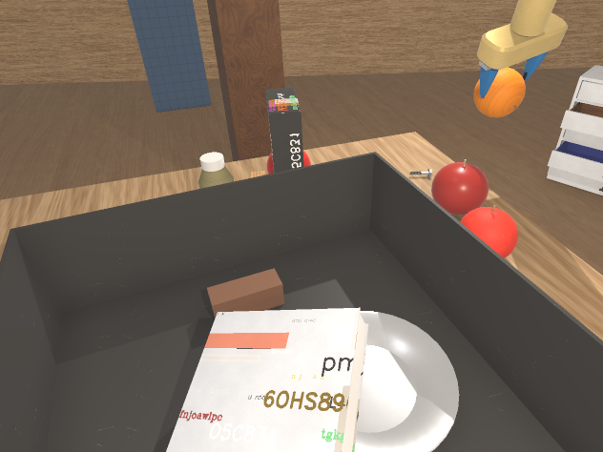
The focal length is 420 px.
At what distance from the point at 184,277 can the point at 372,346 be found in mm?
244

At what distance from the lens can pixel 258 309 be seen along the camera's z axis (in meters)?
0.470

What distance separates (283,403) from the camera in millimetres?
298

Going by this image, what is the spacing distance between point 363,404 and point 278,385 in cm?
10.3

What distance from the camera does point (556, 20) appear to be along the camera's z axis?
591 mm

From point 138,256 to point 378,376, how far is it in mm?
292

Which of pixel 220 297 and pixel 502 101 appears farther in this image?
pixel 502 101

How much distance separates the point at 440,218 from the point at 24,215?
0.616m

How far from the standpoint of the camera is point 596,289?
0.475m

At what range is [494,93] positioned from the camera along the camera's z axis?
648 mm

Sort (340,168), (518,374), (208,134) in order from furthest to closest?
(208,134) → (340,168) → (518,374)

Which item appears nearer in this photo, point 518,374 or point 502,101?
point 518,374

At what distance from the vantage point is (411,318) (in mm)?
452

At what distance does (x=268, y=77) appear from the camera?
167.4 centimetres

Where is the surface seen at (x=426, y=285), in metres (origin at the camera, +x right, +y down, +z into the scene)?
(0.144, 0.069, 0.478)

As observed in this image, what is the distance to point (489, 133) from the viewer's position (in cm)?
260.1

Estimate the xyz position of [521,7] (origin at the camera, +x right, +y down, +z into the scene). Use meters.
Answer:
(0.295, -0.294, 0.551)
